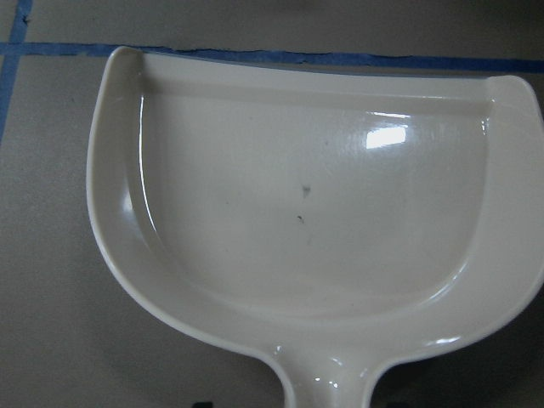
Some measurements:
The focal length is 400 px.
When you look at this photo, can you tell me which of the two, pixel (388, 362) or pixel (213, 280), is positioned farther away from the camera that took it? pixel (213, 280)
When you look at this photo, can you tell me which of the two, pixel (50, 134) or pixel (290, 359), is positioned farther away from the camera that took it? pixel (50, 134)
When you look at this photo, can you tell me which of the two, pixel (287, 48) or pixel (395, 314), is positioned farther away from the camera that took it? pixel (287, 48)
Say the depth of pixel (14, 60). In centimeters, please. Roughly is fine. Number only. 25
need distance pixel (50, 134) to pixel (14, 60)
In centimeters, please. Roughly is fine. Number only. 6
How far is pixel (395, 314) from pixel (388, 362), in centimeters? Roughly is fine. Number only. 3
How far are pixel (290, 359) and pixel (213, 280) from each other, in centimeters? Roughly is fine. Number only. 6
